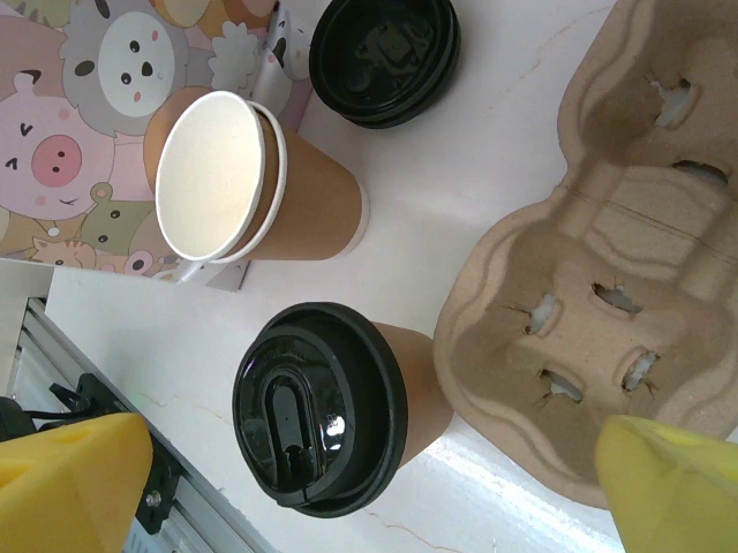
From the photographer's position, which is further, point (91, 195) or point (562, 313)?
point (91, 195)

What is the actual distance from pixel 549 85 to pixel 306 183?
0.14m

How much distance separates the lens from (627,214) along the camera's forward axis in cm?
16.5

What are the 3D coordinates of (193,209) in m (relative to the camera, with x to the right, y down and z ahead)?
(-0.090, -0.035, 0.235)

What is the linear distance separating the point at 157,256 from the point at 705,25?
30.2cm

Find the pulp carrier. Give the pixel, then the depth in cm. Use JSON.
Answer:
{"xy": [600, 265], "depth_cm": 18.4}

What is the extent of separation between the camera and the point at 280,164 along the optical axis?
0.705 feet

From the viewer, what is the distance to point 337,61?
28.3cm

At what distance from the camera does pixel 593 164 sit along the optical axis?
0.18 m

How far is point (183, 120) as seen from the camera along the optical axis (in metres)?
0.24

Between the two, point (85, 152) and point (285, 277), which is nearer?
point (85, 152)

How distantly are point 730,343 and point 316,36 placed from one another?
10.33 inches

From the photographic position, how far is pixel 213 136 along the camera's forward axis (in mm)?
229

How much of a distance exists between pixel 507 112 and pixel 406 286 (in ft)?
0.37

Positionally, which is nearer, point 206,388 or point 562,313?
point 562,313

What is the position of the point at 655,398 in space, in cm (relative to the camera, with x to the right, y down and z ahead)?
(10.7, 4.5, 16.6)

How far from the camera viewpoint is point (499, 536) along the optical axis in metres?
0.23

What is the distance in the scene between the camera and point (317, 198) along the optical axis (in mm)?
247
